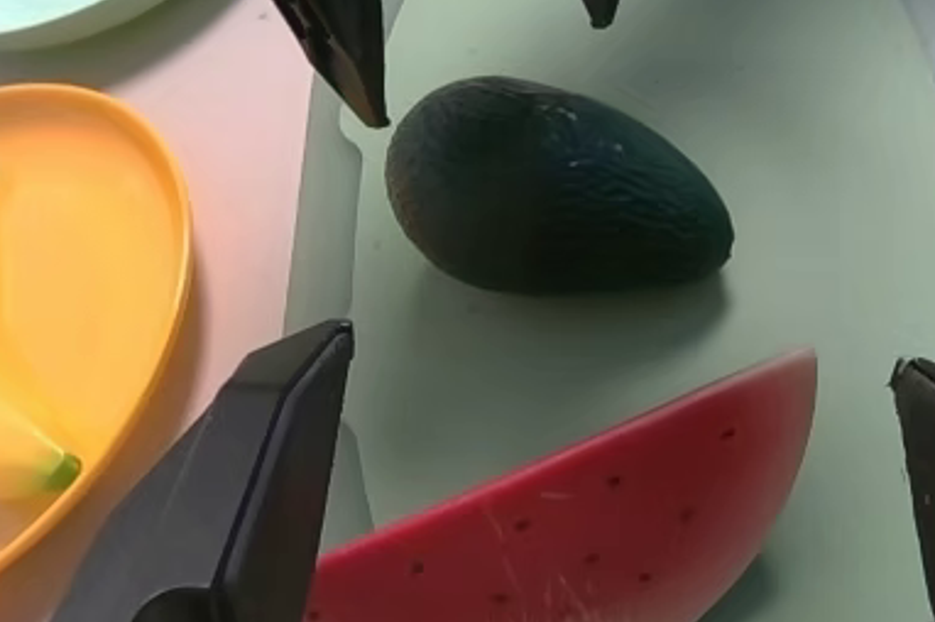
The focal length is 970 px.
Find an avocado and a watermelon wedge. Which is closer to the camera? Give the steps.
Avocado: at (556, 192), depth ≈ 23.9 cm
Watermelon wedge: at (556, 549), depth ≈ 19.0 cm
Comparison: 19.0 < 23.9
Closer: watermelon wedge
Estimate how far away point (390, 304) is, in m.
0.294
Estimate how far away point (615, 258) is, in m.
0.251
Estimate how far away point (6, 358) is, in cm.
31.5
